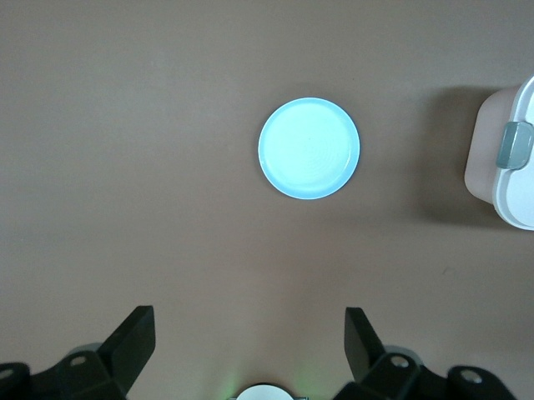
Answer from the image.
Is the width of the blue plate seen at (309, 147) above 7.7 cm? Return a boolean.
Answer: True
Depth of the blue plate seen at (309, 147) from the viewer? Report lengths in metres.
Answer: 0.607 m.
